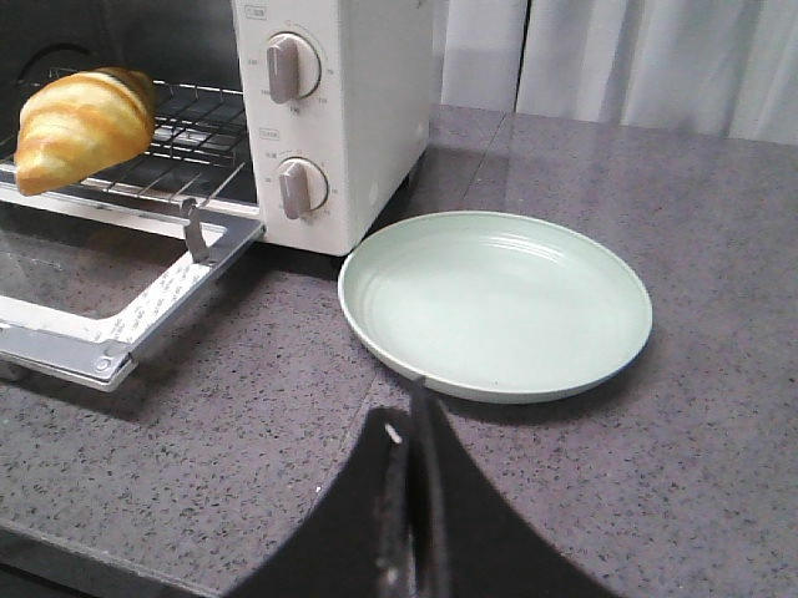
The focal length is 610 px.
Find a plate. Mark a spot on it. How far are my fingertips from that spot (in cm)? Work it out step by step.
Where the fingertips would meet: at (410, 453), depth: about 11.7 cm
Plate: at (489, 305), depth: about 41.5 cm
Ahead = object depth - fingertip depth = 41.5 - 11.7 = 29.8 cm
Right of the fingertips: about 6.1 cm
Down from the fingertips: about -1.8 cm
Distance = sqrt(ahead^2 + right^2 + down^2) = sqrt(29.8^2 + 6.1^2 + (-1.8)^2) = 30.5 cm
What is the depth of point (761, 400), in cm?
35.3
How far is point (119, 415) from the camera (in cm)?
33.4
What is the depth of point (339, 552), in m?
0.07
